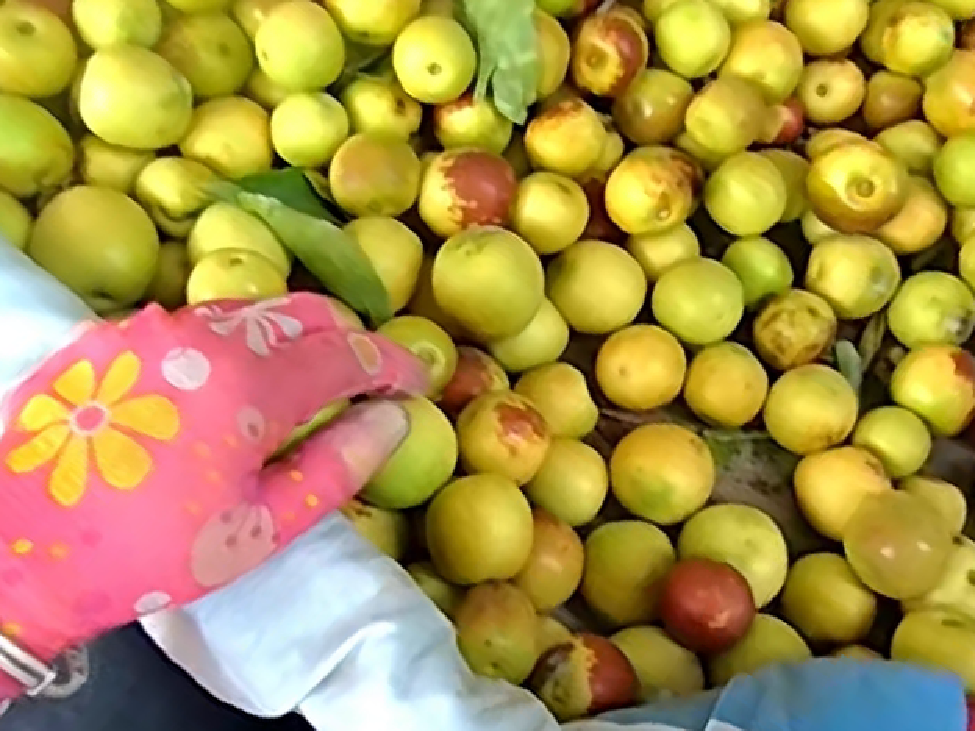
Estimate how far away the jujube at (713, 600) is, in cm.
31.9
